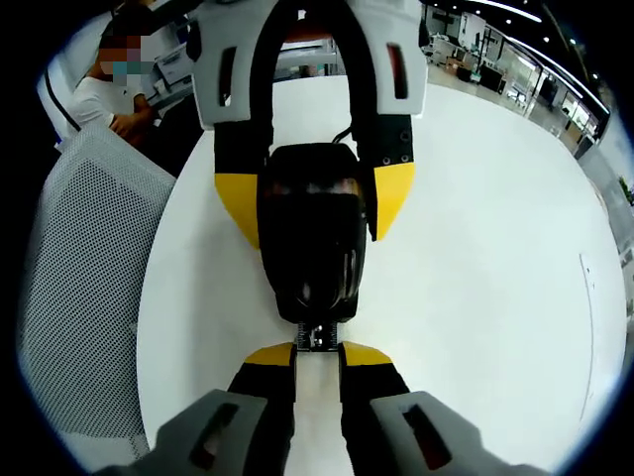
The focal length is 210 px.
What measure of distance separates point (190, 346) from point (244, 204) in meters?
0.119

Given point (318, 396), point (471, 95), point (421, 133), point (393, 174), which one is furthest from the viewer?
point (471, 95)

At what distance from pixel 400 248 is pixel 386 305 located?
45mm

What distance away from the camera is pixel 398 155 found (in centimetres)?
8.1

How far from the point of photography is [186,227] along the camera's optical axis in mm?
173

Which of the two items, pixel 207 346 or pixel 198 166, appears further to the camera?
pixel 198 166

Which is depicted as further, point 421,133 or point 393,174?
point 421,133

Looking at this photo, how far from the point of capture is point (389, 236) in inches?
6.09

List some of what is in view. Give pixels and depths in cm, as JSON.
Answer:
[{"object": "black rounded tape measure case", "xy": [312, 239], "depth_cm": 7.9}]

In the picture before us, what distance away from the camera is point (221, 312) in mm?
135

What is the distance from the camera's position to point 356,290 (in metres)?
0.093

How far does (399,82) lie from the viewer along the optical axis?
0.061 meters

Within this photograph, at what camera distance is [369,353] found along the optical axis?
89 mm

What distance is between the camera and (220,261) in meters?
0.154

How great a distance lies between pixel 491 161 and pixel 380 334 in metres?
0.268

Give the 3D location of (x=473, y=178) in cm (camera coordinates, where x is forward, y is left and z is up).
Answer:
(18.1, -17.1, 7.5)

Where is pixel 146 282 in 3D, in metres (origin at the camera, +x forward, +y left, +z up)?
(0.150, 0.170, -0.036)

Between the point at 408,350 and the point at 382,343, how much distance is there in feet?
0.062
